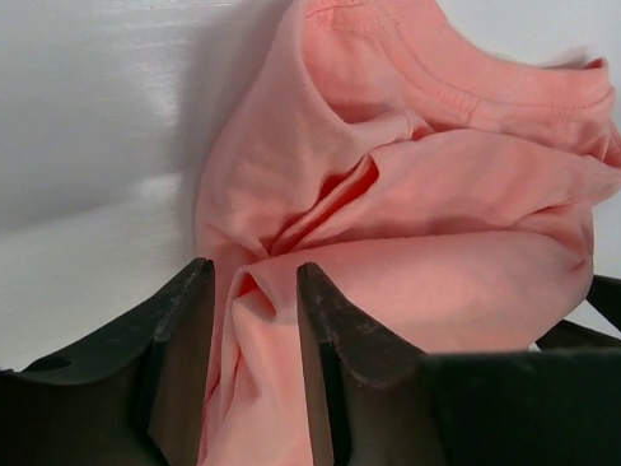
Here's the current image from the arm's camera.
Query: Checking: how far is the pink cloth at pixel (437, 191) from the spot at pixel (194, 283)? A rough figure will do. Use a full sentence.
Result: The spot at pixel (194, 283) lies at a distance from the pink cloth at pixel (437, 191) of about 148mm.
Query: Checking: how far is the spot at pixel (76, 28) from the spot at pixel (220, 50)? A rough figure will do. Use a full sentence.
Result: The spot at pixel (220, 50) lies at a distance from the spot at pixel (76, 28) of about 44mm.
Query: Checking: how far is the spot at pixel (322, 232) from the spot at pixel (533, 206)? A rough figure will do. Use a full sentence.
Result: The spot at pixel (533, 206) lies at a distance from the spot at pixel (322, 232) of about 140mm.
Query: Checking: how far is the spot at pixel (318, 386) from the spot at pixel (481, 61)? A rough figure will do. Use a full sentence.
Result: The spot at pixel (481, 61) lies at a distance from the spot at pixel (318, 386) of about 185mm.
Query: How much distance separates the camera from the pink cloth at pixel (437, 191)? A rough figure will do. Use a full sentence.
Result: The pink cloth at pixel (437, 191) is at a depth of 233mm.
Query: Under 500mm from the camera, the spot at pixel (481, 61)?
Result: Yes.
